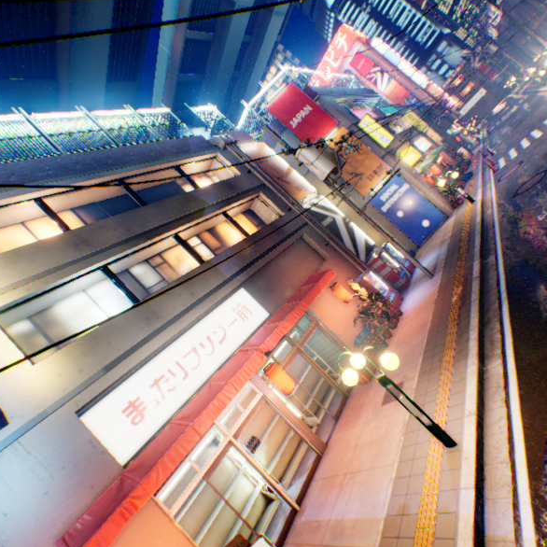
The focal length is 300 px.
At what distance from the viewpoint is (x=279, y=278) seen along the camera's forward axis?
12.2m

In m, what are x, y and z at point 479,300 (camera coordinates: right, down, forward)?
(5.73, 0.74, 8.38)

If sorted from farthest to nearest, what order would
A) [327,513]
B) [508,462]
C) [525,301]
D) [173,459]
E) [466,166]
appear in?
[466,166]
[525,301]
[327,513]
[173,459]
[508,462]

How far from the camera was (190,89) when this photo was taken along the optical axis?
29294 millimetres

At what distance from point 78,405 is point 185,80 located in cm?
2992

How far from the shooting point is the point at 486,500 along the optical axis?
426 centimetres

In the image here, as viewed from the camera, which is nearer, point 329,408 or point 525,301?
point 525,301

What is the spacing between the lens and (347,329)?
12.0m

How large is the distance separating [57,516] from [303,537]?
4.86 m

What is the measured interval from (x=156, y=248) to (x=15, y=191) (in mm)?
4142

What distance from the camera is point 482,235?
487 inches

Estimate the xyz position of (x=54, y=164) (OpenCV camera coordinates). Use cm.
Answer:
(-726, -361, 983)

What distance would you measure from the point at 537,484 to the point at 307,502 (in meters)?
5.14

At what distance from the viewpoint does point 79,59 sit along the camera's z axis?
19362 mm

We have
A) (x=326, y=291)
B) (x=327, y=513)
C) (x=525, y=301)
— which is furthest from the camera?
(x=326, y=291)

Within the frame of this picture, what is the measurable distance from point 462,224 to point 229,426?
47.7 feet

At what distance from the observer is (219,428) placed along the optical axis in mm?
7668

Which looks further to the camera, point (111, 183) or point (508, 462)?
point (111, 183)

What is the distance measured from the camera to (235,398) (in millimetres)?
8325

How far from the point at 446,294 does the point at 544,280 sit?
3.29m

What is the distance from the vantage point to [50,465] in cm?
565

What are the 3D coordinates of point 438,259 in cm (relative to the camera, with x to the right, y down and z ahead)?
(775, -69, 1414)

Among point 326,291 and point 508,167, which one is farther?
point 508,167
